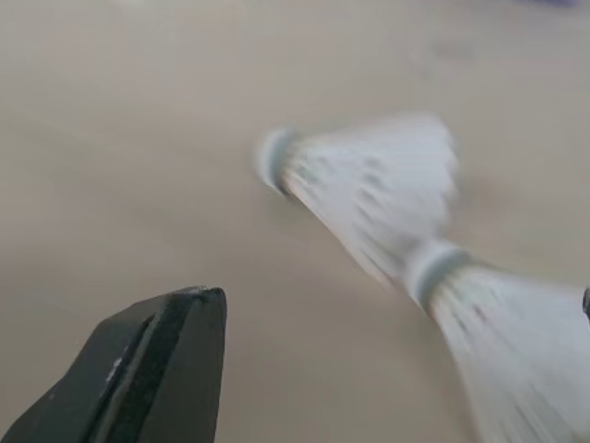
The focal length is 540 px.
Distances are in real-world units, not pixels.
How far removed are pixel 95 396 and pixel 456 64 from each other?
268mm

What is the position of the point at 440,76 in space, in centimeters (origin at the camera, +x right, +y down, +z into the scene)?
(7.5, -7.4, 27.4)

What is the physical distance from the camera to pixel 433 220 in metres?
0.198

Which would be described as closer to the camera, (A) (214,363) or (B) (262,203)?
(A) (214,363)

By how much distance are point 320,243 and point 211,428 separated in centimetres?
11.3

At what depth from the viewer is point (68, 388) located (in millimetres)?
65

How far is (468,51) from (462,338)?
19.1 centimetres

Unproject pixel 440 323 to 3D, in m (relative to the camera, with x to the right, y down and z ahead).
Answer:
(0.047, 0.033, 0.168)

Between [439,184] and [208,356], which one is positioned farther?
[439,184]

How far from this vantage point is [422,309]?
174 millimetres

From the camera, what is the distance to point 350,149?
213mm

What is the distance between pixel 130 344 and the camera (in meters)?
0.072

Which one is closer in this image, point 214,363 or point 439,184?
point 214,363

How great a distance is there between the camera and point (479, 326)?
160mm

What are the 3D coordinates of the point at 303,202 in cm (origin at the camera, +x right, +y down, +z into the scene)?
(0.4, -0.7, 20.5)

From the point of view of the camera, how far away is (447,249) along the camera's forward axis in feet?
0.599

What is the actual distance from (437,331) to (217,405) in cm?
9.6

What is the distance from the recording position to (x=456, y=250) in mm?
182

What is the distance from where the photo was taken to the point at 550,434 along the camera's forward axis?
0.135 meters
